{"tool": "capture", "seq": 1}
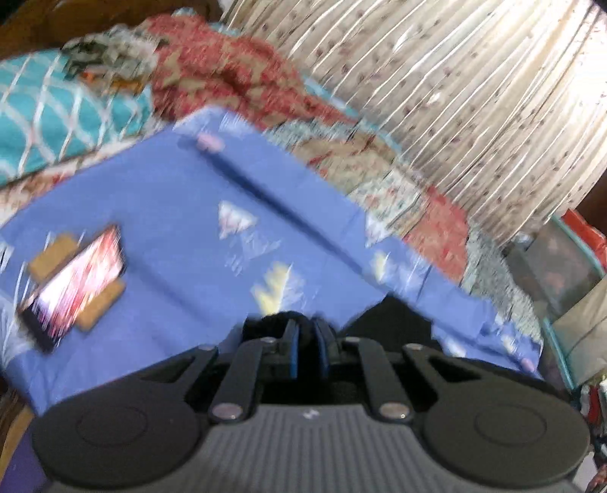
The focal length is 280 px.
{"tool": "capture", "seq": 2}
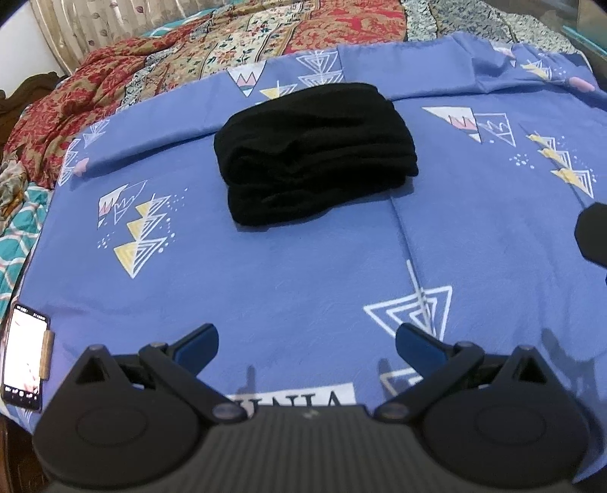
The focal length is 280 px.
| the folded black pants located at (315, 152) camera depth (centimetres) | 24.6 |
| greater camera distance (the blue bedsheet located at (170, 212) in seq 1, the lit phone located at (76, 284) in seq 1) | blue bedsheet |
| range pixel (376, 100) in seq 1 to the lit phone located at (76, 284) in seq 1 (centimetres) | 130.6 |
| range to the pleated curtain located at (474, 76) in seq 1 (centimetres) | 94.1 |
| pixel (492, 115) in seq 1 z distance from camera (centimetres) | 101.8 |
